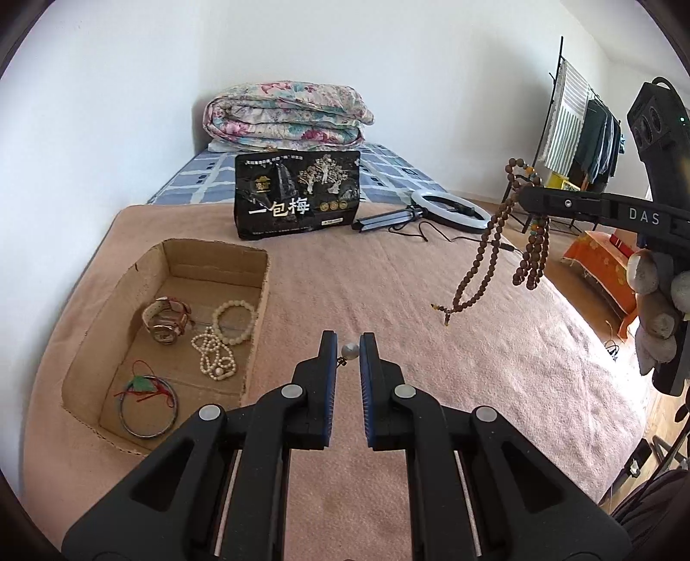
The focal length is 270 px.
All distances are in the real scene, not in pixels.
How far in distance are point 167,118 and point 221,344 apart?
2.558 ft

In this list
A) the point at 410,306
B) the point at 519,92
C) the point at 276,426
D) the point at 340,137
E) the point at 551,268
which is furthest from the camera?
the point at 519,92

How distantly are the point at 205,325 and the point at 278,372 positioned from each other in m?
0.104

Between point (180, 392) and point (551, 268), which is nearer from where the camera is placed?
point (180, 392)

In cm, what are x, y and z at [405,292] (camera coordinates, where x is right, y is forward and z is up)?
(8.9, 39.3, -3.1)

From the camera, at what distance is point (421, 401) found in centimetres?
7.2

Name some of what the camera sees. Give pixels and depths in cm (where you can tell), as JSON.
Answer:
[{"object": "wooden bead necklace", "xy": [482, 255]}, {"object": "cream bead bracelet", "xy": [235, 317]}, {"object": "bangle", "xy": [146, 409]}, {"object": "watch", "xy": [167, 319]}, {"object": "small pearl earring", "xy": [349, 351]}, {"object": "pink blanket", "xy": [388, 302], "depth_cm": 36.9}]

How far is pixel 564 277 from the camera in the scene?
1243 millimetres

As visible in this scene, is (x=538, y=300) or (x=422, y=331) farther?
(x=538, y=300)

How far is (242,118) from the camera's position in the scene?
0.900 metres

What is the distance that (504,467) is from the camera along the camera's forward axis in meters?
0.043

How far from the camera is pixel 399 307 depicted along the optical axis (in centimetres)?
36.4

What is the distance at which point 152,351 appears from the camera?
0.751 ft

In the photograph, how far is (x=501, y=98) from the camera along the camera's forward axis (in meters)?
1.478

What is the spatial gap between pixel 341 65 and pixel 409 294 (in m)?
1.490

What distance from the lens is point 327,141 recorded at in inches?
42.37

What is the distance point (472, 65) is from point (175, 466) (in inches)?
86.04

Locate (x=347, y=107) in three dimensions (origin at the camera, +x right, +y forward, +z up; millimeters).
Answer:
(6, 968, 690)
